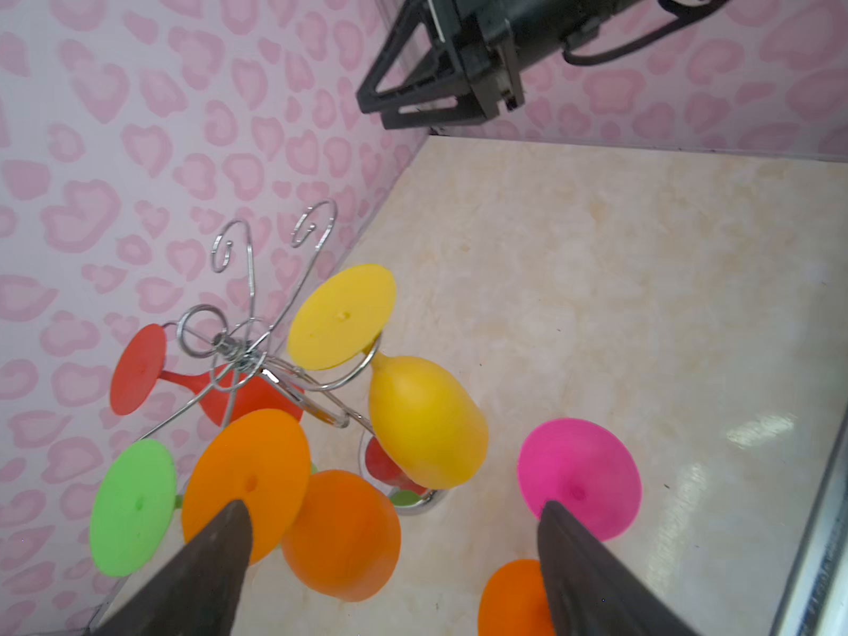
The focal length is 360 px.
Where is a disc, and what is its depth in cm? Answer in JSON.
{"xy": [341, 319], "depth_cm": 21.7}
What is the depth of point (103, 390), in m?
0.556
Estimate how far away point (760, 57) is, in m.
0.449
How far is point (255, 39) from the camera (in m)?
0.549
